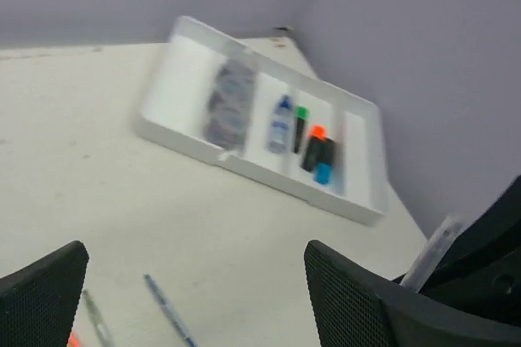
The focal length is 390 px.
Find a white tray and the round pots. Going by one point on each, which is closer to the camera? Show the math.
White tray: at (357, 158), depth ~ 75.5 cm
Round pots: at (231, 103), depth ~ 62.7 cm
Compare the depths: 62.7 < 75.5
Answer: round pots
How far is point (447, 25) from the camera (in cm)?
65.5
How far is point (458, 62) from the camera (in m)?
0.653
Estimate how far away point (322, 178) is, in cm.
67.4
